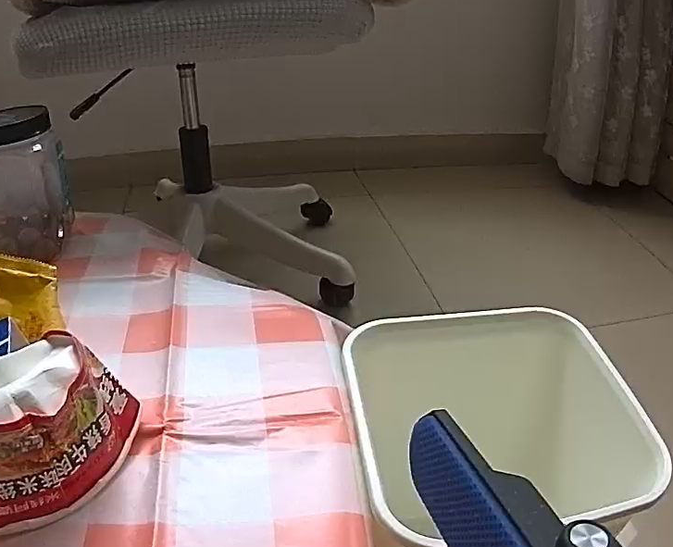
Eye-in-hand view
Estimate the distance from the camera to the cream bin at (505, 424). I need it in cm.
about 54.0 cm
How far away from the viewer does the surface at (217, 492) sit? I need it in cm.
about 32.5 cm
Which is the far one, the bowl at (38, 442) or the surface at (299, 231)?
the surface at (299, 231)
What is the distance between the camera and the surface at (523, 138)? I need it in cm.
about 158.2 cm
Judge whether the surface at (164, 173) lies more than 97 cm away from the camera. True or false?
true
How far away from the viewer does the surface at (93, 136) sit? I need it in cm.
about 135.0 cm
Tell me whether the surface at (115, 450) is closer to the camera than the surface at (118, 6). True or false?
true
